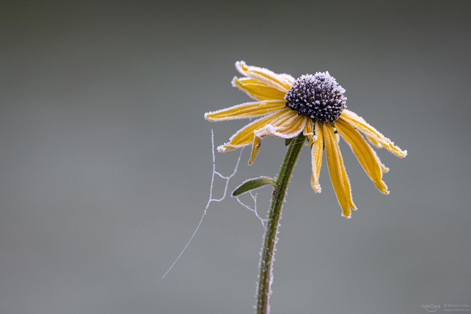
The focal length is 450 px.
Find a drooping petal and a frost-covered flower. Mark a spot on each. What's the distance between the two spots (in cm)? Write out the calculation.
Drooping petal: at (337, 171), depth ~ 11.5 cm
Frost-covered flower: at (309, 119), depth ~ 12.2 cm
Difference across the image ~ 1.5 cm
Depth difference = 12.2 - 11.5 = 0.7 cm
Total distance = sqrt(difference across the image**2 + depth difference**2) = sqrt(1.5**2 + 0.7**2) = 1.7 cm
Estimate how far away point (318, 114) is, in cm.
12.1
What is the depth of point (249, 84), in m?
0.133
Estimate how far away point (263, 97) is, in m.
0.132
